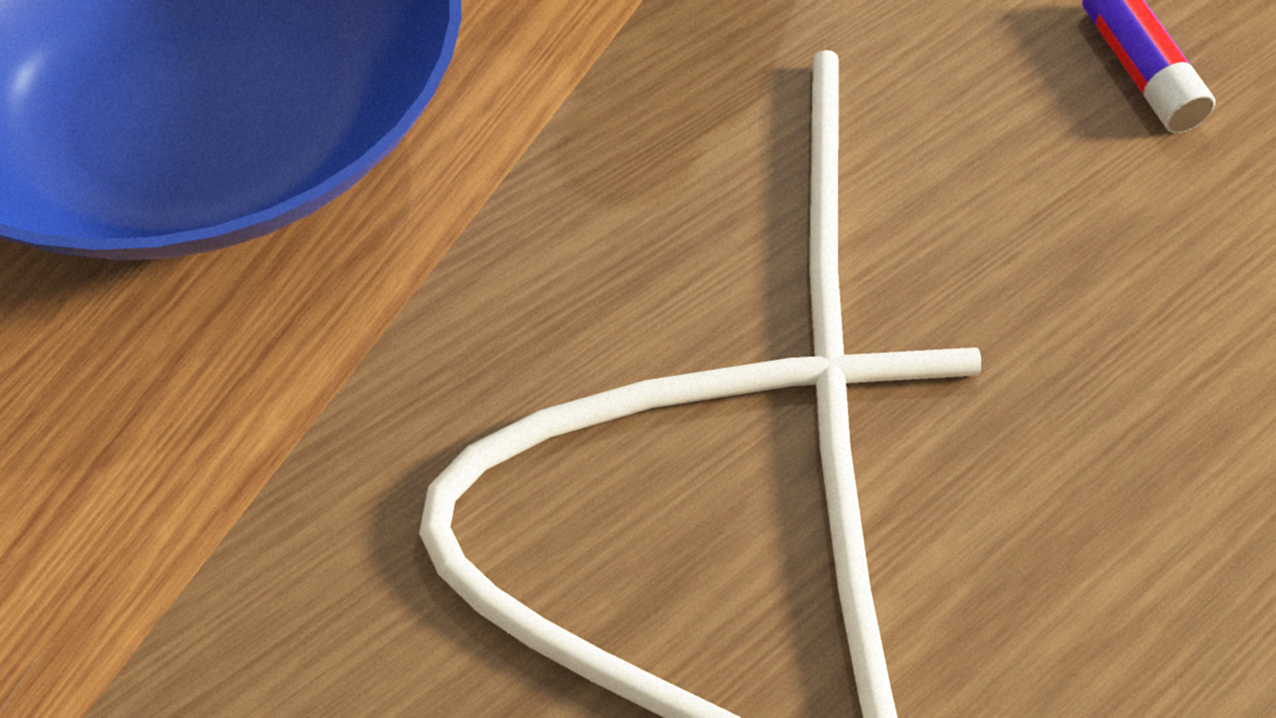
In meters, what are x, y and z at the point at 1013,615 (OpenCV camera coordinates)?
(0.083, 0.057, 0.346)

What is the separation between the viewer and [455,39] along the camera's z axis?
0.387m

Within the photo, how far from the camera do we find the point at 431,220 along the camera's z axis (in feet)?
1.328

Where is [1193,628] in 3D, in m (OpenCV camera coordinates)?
(0.123, 0.060, 0.345)

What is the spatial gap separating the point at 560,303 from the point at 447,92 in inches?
3.11

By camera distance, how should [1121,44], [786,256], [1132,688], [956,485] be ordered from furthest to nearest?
[1121,44] → [786,256] → [956,485] → [1132,688]

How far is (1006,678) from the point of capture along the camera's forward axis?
337 mm

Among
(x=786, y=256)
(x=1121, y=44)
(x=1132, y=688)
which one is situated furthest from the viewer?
(x=1121, y=44)

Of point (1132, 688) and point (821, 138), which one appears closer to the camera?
point (1132, 688)

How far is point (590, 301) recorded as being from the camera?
0.392 m

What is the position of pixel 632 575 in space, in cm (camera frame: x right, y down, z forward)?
(-0.1, 4.9, 34.9)

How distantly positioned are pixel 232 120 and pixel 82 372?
83mm

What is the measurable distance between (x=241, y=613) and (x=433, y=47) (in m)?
0.150

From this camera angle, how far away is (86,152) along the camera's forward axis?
0.410 metres

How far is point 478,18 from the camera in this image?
447mm

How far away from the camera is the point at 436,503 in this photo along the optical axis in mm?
351

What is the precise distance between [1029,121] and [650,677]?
19.7cm

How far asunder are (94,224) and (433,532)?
0.125 meters

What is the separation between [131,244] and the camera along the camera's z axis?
1.144ft

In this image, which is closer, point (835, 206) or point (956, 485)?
point (956, 485)

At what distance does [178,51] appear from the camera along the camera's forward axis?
16.99 inches

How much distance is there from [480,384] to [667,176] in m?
0.081
